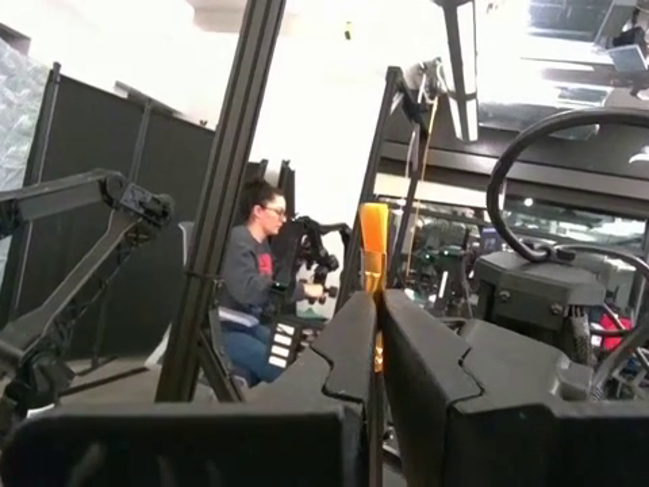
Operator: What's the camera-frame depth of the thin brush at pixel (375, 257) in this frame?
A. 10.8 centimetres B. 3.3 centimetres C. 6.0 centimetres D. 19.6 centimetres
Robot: A
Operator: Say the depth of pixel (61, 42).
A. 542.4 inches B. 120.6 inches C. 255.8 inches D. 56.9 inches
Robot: B
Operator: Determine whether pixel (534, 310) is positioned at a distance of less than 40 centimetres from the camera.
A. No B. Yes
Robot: B
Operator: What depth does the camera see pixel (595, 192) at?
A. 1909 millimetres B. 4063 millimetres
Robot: B
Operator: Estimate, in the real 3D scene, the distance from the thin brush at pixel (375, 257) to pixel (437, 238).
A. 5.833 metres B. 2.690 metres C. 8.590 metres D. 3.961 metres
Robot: D
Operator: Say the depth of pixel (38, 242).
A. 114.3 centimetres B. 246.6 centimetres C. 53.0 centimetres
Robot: B
